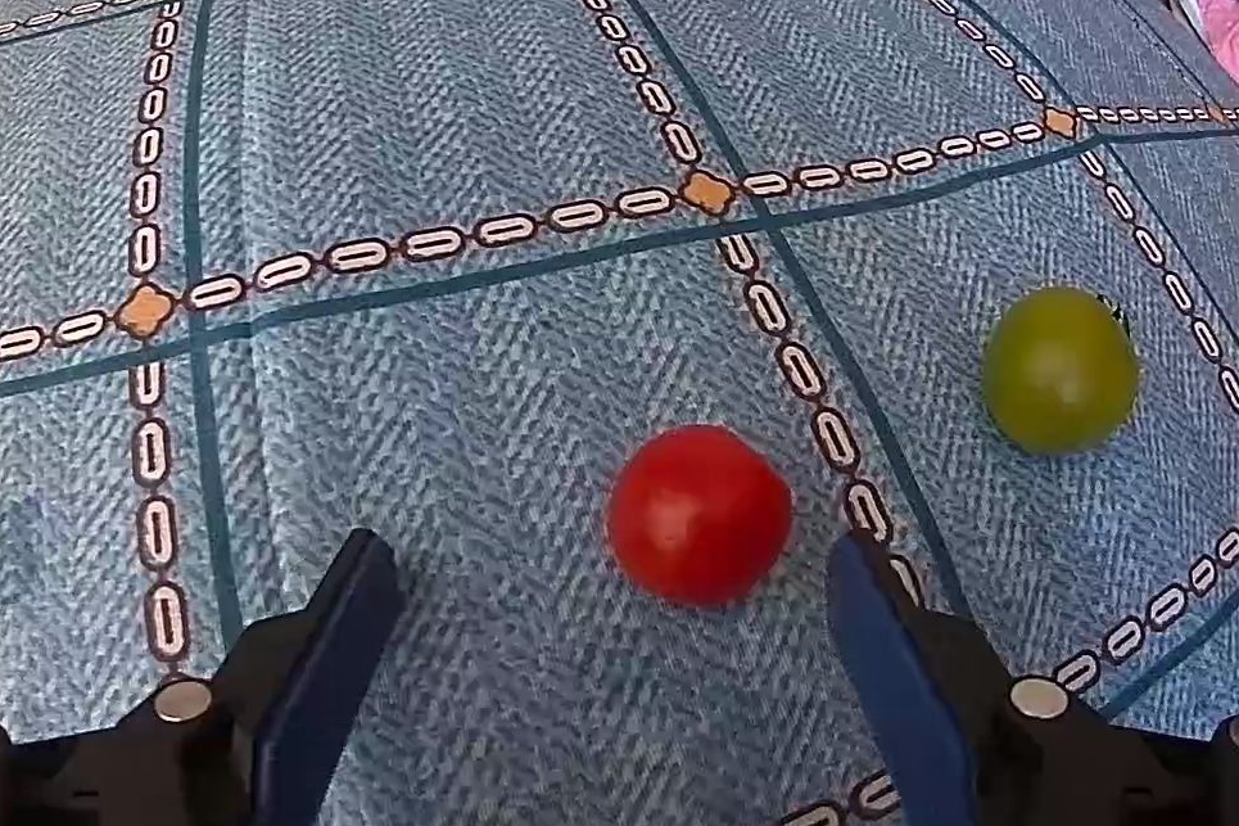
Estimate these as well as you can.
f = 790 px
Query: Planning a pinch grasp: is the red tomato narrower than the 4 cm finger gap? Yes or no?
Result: yes
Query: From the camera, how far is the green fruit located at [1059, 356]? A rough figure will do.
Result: 14 cm or so.
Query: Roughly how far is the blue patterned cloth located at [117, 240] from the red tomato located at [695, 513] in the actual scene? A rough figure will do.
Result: About 14 cm apart.
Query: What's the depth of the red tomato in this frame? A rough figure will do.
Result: Depth: 11 cm.
